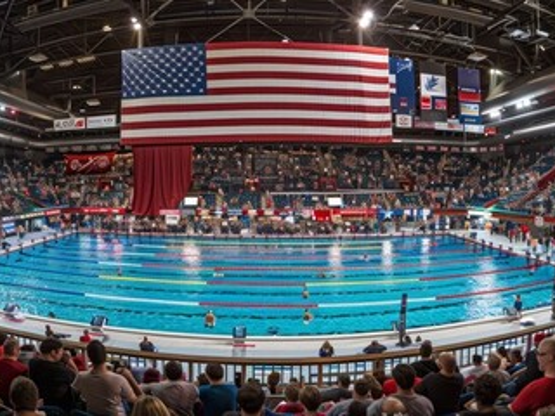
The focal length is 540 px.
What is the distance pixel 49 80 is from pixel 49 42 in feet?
42.3

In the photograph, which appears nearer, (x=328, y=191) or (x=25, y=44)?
(x=25, y=44)

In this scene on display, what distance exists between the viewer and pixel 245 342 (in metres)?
13.6

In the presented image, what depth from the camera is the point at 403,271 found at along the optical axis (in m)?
26.0

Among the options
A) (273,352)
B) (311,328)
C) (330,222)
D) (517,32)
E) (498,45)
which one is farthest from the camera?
(330,222)

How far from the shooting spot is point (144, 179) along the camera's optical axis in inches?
1342

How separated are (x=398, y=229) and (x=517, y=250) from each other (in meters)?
11.7

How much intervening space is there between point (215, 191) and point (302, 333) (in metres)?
30.8

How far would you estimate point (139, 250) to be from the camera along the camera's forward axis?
1268 inches

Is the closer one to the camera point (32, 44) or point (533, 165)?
point (32, 44)

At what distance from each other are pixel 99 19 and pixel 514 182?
34960 millimetres

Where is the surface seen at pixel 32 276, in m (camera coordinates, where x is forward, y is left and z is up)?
(24.33, 11.28, -3.14)

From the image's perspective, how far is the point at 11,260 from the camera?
2835cm

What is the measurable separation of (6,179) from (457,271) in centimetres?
3657

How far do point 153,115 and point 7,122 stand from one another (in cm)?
2877

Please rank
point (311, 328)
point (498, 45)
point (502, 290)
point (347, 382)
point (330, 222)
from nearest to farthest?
1. point (347, 382)
2. point (311, 328)
3. point (502, 290)
4. point (498, 45)
5. point (330, 222)

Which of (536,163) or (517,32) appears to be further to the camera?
(536,163)

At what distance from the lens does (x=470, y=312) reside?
1869 cm

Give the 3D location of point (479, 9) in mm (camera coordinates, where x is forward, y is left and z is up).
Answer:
(25558, -9274, 9172)

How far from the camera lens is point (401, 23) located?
28.7 meters

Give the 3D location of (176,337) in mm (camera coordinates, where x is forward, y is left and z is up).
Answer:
(13893, 2644, -3338)

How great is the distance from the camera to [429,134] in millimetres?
48503

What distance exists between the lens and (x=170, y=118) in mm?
18665
